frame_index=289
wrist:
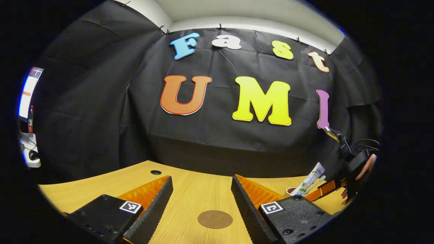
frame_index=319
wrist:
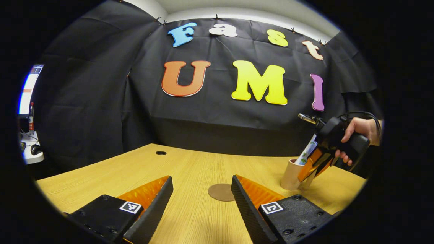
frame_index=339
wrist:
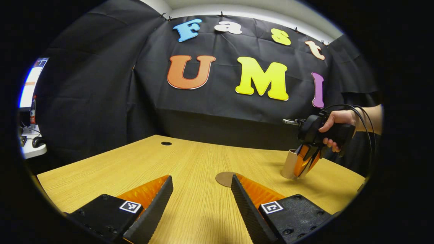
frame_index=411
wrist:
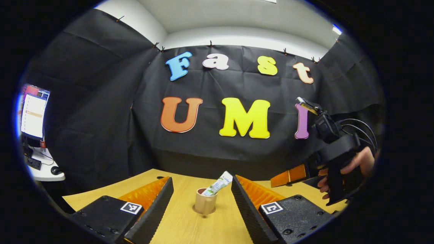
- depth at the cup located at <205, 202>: 32.6 centimeters
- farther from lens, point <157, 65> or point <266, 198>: Point <157, 65>
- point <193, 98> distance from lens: 88.1 centimeters
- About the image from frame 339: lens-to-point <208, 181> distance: 27.6 centimeters
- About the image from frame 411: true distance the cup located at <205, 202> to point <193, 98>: 75.8 centimeters
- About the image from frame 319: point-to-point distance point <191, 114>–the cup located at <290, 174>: 57.0 centimeters
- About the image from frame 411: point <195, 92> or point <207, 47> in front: Point <195, 92>
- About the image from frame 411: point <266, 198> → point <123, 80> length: 114.7 centimeters
